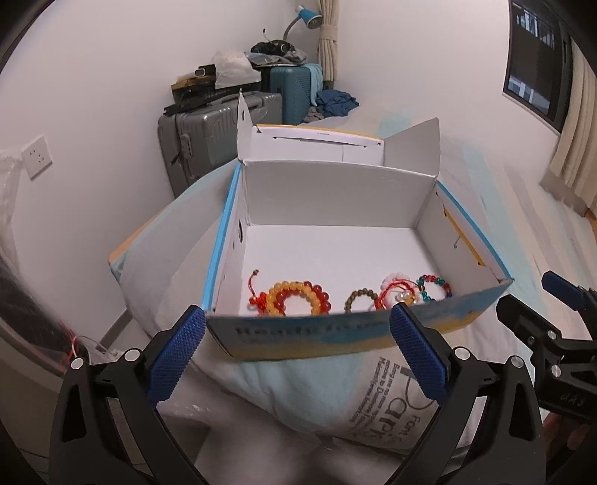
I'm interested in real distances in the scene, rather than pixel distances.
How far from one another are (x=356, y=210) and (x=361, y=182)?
0.054 metres

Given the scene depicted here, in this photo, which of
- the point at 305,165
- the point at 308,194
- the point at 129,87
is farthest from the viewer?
the point at 129,87

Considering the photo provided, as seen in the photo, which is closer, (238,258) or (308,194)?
(238,258)

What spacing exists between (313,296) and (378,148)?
45.4cm

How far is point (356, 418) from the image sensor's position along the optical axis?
208mm

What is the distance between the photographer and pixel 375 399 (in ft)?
0.699

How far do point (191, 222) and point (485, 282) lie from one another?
497 mm

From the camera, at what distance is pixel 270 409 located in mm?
249

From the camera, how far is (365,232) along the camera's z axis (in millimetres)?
397

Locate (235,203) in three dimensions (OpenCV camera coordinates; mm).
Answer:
(-70, -48, 252)

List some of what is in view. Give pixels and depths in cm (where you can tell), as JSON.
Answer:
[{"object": "box", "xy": [335, 194], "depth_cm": 35.8}, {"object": "window", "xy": [537, 63]}]

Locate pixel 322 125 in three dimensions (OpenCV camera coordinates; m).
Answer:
(0.110, -0.507, 0.879)

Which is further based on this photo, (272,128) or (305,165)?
(272,128)

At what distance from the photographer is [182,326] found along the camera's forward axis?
8.6 cm

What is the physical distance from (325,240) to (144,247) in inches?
12.99

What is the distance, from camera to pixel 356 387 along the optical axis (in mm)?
223

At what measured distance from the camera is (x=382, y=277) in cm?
32.7

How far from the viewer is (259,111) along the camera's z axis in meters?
0.721
